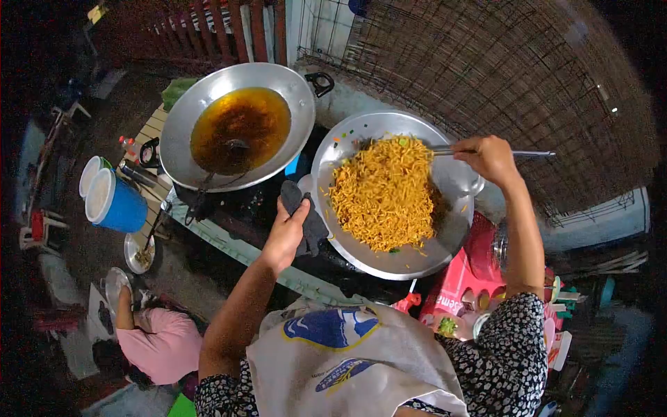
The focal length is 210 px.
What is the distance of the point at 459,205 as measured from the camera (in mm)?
465

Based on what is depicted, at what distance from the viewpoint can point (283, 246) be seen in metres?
0.300

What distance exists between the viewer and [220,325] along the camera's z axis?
265 mm

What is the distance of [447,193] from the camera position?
0.485m

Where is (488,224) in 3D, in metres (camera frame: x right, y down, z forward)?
(0.598, 0.031, 0.720)

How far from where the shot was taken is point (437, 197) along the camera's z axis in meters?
0.488

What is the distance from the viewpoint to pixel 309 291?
1.813 feet

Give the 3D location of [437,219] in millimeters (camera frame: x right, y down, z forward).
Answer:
(232, 7, 480)

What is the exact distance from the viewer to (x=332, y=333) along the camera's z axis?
0.779ft

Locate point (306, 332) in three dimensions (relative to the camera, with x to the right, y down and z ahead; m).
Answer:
(-0.044, 0.145, 0.236)

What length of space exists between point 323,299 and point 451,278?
16.31 inches

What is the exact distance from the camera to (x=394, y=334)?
21.8 cm

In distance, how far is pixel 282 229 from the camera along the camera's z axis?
302mm
